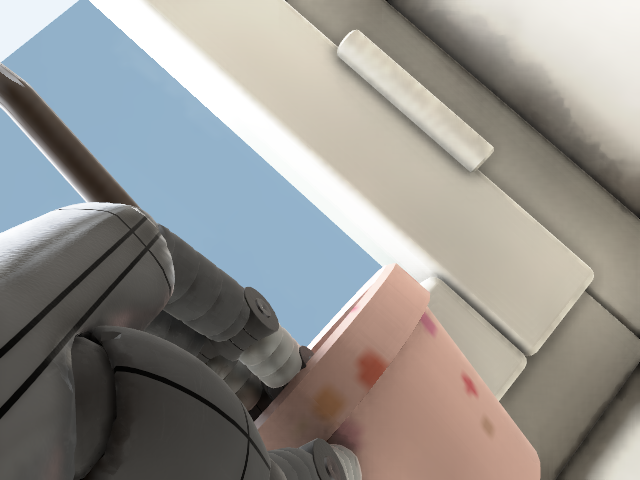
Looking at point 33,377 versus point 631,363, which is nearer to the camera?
point 33,377

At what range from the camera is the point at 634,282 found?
312 mm

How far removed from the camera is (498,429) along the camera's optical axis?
0.540ft

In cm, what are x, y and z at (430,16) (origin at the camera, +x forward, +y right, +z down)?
(32.2, 6.1, -12.2)

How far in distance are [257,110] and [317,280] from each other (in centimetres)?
986.4

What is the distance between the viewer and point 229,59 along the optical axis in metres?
0.285

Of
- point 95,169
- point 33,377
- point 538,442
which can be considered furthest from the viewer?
point 538,442

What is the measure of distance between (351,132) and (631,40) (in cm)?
12.5

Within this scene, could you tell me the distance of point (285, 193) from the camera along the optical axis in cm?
1041.4

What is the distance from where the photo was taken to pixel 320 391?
0.467ft

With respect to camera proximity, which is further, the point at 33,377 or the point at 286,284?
the point at 286,284

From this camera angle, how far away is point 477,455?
0.155 meters

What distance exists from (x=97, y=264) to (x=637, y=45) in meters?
0.242

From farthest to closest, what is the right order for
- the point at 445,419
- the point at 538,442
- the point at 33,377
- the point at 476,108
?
the point at 476,108, the point at 538,442, the point at 445,419, the point at 33,377

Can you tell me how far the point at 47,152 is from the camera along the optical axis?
19.1 cm

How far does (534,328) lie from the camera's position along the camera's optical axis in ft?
0.885

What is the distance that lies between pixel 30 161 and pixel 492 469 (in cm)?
1120.1

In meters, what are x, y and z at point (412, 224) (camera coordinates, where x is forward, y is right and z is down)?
(0.275, 0.043, -0.007)

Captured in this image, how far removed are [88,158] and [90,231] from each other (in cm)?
10.9

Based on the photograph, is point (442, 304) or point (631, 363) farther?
point (631, 363)

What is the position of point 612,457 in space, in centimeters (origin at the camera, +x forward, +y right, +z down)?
(26.2, 13.0, 9.7)

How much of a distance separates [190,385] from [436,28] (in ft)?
0.961

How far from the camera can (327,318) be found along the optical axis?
32.761ft
